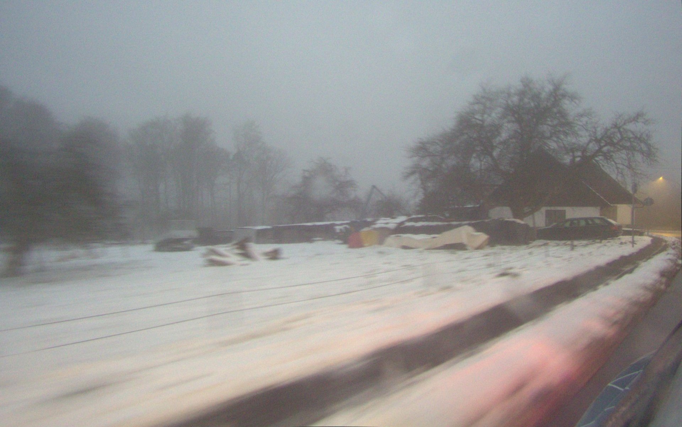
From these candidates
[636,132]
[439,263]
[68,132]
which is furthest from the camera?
[636,132]

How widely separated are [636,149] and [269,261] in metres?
18.5

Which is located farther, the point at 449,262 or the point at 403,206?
the point at 403,206

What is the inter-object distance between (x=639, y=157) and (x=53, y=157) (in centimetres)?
2712

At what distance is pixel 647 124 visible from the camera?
711 inches

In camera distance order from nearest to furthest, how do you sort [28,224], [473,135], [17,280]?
[28,224], [17,280], [473,135]

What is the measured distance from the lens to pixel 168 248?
2410 centimetres

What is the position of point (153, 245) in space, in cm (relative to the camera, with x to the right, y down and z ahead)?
(-1325, 253, 2554)

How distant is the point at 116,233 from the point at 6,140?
20.3ft

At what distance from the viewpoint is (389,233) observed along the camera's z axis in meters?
25.0

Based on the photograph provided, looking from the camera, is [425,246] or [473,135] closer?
[425,246]

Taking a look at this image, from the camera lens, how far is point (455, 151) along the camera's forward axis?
21737 mm

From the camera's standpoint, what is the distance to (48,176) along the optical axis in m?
12.0

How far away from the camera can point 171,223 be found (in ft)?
78.1

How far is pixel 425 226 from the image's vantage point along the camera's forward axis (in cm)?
2257

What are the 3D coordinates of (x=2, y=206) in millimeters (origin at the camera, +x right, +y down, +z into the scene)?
(-10472, -78, 11064)

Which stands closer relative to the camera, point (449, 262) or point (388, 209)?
point (449, 262)

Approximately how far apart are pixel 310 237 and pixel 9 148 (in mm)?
19955

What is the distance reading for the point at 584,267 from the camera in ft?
27.7

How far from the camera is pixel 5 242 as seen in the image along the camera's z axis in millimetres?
10282

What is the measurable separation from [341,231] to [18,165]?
768 inches

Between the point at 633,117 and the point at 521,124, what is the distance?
5.21 meters

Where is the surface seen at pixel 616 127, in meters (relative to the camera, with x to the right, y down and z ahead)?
(15.00, -4.24, 18.92)
